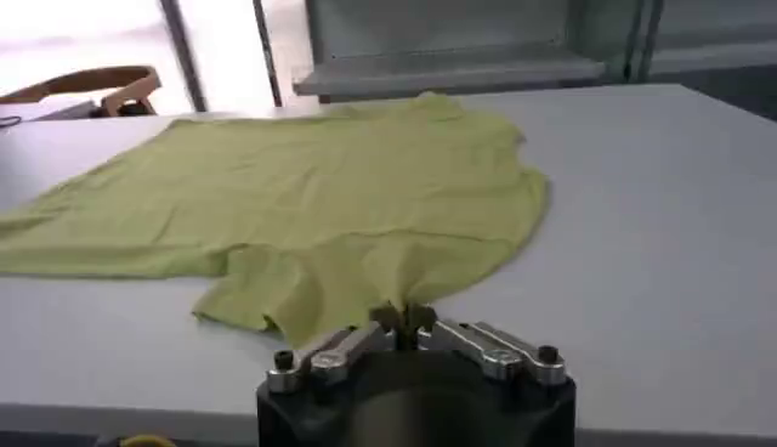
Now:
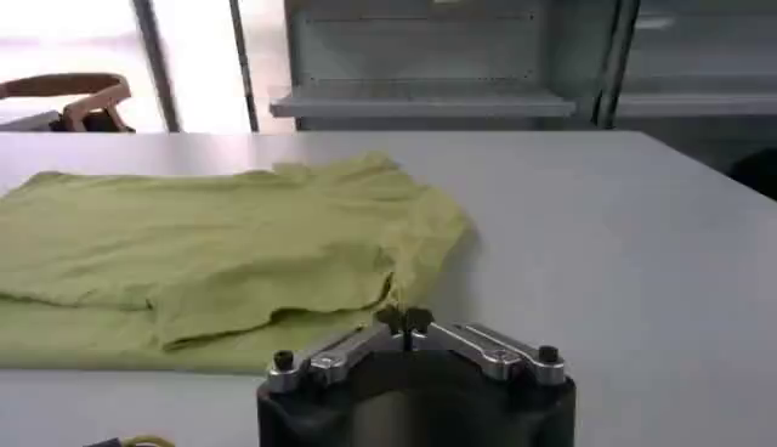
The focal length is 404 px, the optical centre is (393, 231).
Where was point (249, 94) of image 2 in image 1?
[272, 75]
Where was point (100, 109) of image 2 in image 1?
[134, 101]
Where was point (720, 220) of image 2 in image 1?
[764, 161]
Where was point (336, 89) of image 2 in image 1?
[358, 65]
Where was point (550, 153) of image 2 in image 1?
[579, 109]
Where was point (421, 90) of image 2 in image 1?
[444, 61]
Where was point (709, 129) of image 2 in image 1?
[756, 83]
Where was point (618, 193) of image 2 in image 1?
[651, 142]
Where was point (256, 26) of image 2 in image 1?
[276, 7]
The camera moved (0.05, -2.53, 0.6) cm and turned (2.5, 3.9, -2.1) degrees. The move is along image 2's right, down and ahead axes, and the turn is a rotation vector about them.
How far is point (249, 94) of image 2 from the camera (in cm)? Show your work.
Same point in image 1: (272, 75)
Lens distortion: small
With the camera's turn undone = (272, 75) rotated by (-2.5, -3.9, 2.1) degrees = (249, 87)
Disparity in y = 87 - 94 = -7 px, too small to triangulate
Depth by eye: about 108.9 cm
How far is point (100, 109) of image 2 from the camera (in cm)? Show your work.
Same point in image 1: (134, 101)
Lens distortion: small
With the camera's turn undone = (134, 101) rotated by (-2.5, -3.9, 2.1) degrees = (102, 104)
Disparity in y = 104 - 109 = -5 px, too small to triangulate
Depth by eye: about 148.6 cm
